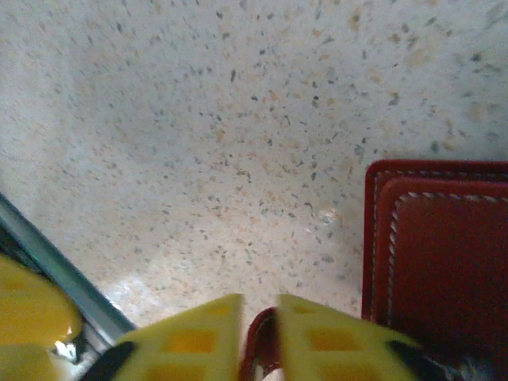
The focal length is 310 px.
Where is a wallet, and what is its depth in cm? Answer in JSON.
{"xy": [436, 230], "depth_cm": 7.2}
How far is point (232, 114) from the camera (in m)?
0.122
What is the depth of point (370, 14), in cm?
8.5
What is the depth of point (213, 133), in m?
0.131
